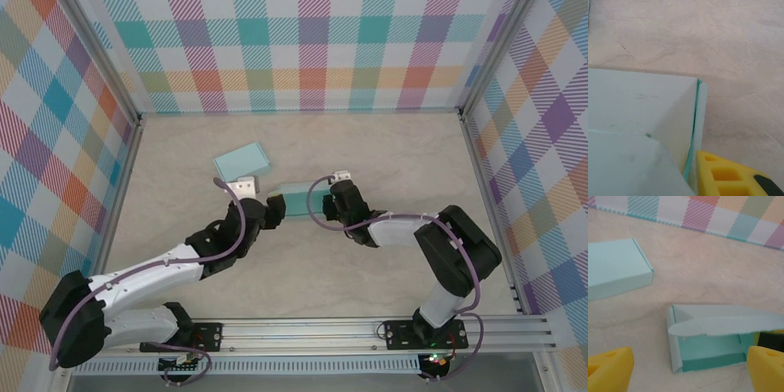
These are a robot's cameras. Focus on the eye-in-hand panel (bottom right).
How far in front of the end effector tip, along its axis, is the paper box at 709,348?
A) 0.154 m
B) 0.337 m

A

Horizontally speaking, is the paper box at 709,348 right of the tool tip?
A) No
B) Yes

B

